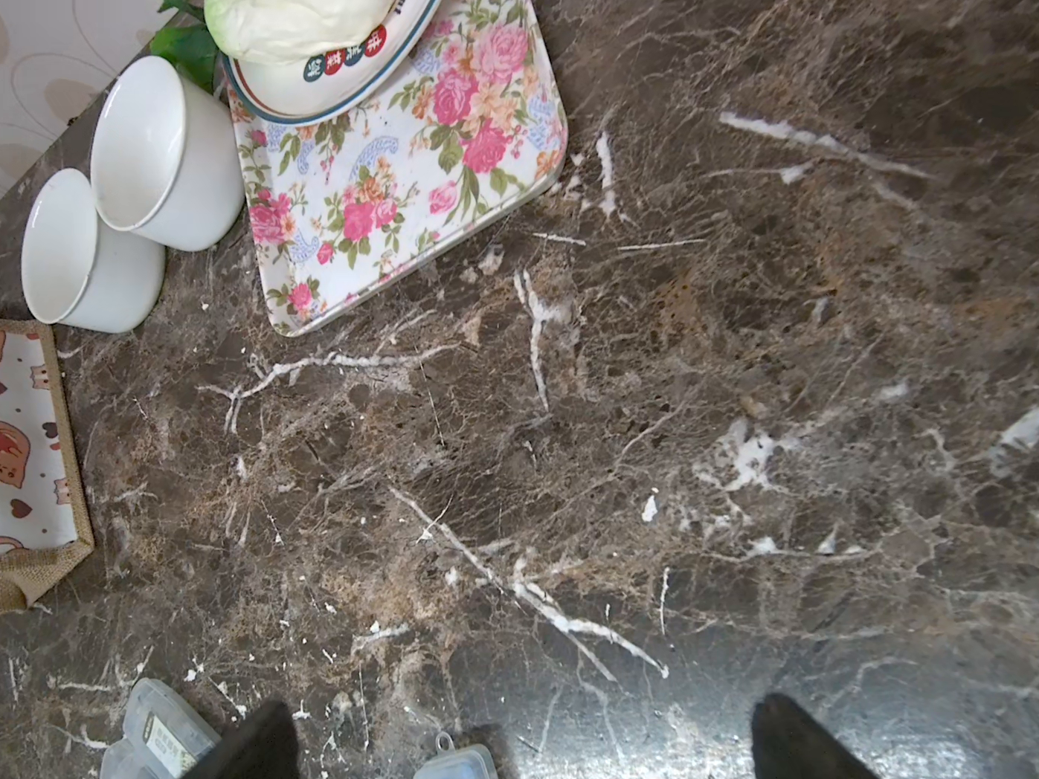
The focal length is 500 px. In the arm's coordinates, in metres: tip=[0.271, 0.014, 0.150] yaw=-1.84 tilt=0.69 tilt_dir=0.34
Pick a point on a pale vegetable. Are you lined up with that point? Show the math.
Pale vegetable: pixel (266, 30)
Spot straight below the gripper: (663, 588)
Offset right in the picture ≈ -0.212 m
Offset up in the picture ≈ 0.289 m
Picture right, in the arm's axes = (cos(yaw), sin(yaw)) = (cos(-1.84), sin(-1.84)) = (-0.266, -0.964)
Picture up, in the arm's axes = (-sin(yaw), cos(yaw)) = (0.964, -0.266)
Move = offset right * picture right + offset up * picture up = -0.212 * (-0.266, -0.964) + 0.289 * (0.964, -0.266) = (0.335, 0.127) m
Target = tip + move = (0.271, 0.014) + (0.335, 0.127) = (0.606, 0.141) m
Distance to move = sqrt(0.335^2 + 0.127^2) = 0.358 m
Lined up (within 0.02 m)? 0.358 >= 0.02, so no
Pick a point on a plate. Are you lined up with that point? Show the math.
Plate: pixel (306, 93)
Spot straight below the gripper: (663, 588)
Offset right in the picture ≈ -0.214 m
Offset up in the picture ≈ 0.274 m
Picture right, in the arm's axes = (cos(yaw), sin(yaw)) = (cos(-1.84), sin(-1.84)) = (-0.266, -0.964)
Picture up, in the arm's axes = (-sin(yaw), cos(yaw)) = (0.964, -0.266)
Move = offset right * picture right + offset up * picture up = -0.214 * (-0.266, -0.964) + 0.274 * (0.964, -0.266) = (0.321, 0.133) m
Target = tip + move = (0.271, 0.014) + (0.321, 0.133) = (0.592, 0.147) m
Distance to move = sqrt(0.321^2 + 0.133^2) = 0.347 m
Lined up (within 0.02 m)? 0.347 >= 0.02, so no
